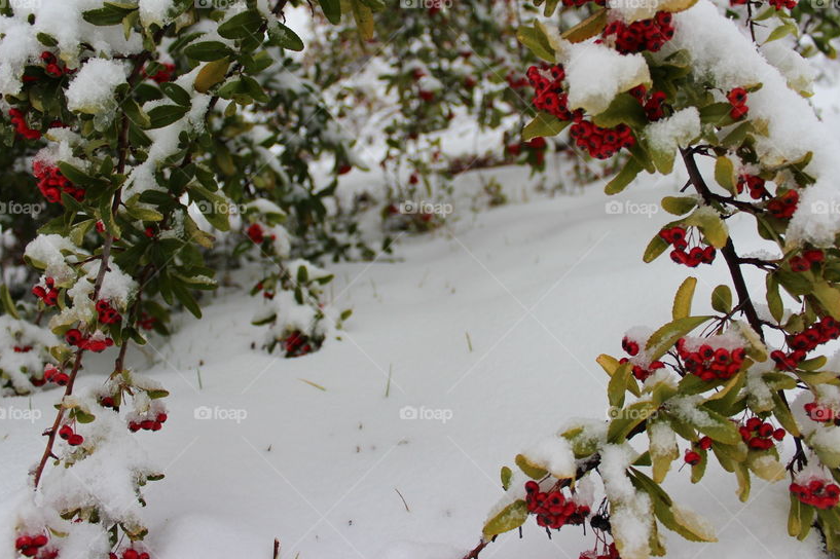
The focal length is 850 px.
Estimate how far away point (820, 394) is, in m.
0.432
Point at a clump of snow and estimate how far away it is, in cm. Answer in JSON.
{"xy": [779, 127], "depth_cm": 40.9}
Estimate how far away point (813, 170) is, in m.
0.412
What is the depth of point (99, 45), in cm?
50.5
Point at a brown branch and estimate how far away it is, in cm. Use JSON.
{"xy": [728, 245], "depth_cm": 45.1}
